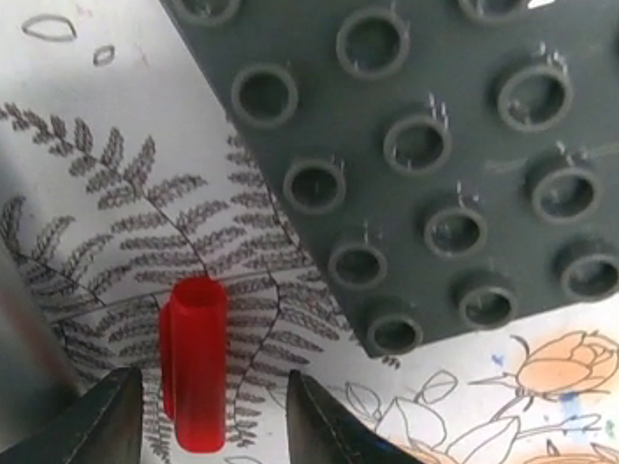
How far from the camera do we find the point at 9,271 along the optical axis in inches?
4.60

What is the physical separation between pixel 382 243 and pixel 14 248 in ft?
0.240

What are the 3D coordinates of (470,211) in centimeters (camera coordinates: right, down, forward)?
(2.4, -0.3, 10.7)

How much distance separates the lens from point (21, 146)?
120 mm

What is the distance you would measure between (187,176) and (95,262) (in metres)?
0.029

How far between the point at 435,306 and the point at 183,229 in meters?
0.047

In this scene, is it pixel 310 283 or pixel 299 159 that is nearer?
pixel 299 159

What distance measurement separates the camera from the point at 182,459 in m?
0.167

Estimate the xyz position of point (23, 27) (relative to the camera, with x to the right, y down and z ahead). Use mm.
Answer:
(-45, -32, 107)

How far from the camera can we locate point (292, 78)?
97 mm

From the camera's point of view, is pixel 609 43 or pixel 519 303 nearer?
pixel 609 43

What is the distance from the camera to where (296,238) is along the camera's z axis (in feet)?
0.417

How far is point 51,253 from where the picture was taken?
13.3 centimetres

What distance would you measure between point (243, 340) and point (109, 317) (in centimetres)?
2.9

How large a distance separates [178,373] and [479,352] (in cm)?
6.0

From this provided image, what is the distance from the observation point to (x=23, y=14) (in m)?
0.106

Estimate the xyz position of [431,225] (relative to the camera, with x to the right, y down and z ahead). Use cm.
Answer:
(1.8, -0.1, 10.9)

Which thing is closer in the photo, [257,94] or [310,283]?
[257,94]

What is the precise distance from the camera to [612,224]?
111 mm

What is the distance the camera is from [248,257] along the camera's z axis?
0.130 meters

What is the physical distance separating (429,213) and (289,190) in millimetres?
22
